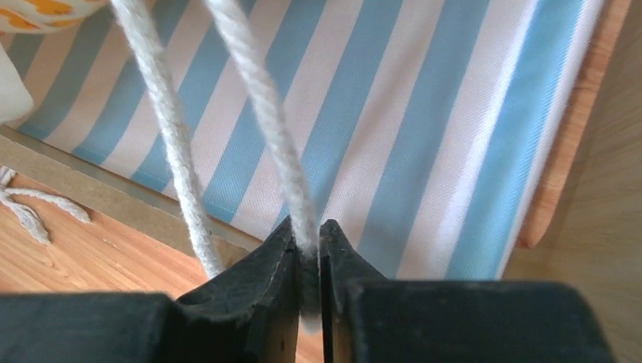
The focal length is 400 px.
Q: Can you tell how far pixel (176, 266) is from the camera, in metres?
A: Roughly 0.294 metres.
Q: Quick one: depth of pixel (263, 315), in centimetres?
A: Close to 6.5 centimetres.
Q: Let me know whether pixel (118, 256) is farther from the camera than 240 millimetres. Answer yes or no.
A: yes
